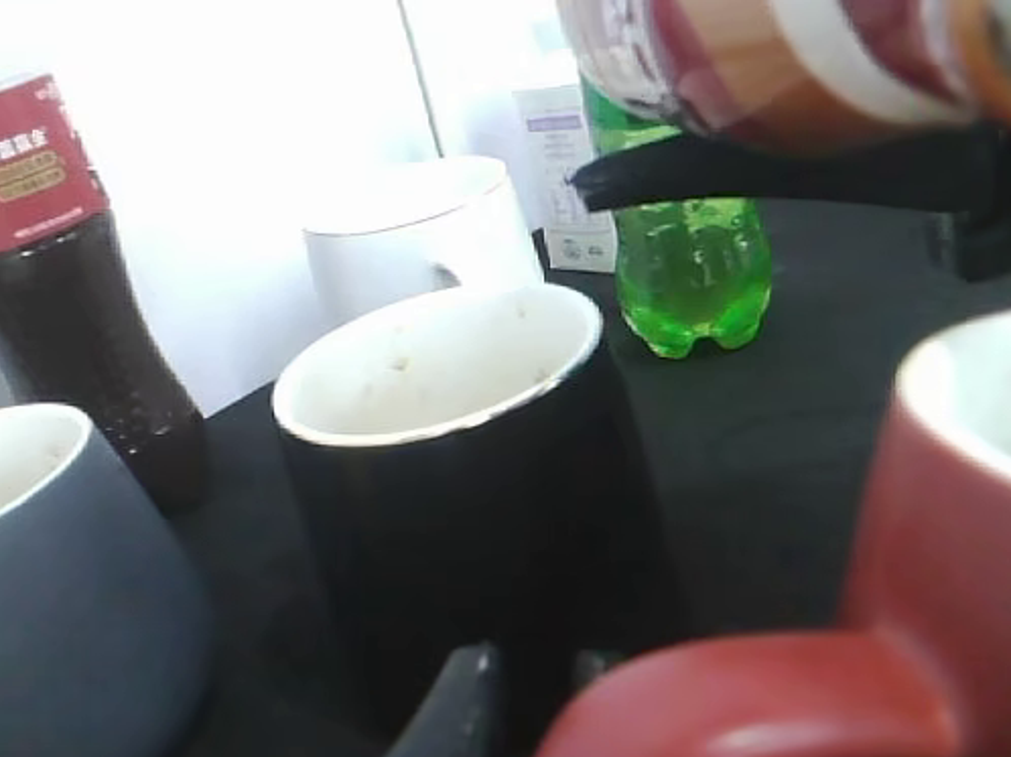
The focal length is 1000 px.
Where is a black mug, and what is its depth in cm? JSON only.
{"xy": [467, 467], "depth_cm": 19.9}
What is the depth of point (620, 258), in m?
0.39
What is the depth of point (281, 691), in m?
0.26
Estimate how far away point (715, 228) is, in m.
0.36
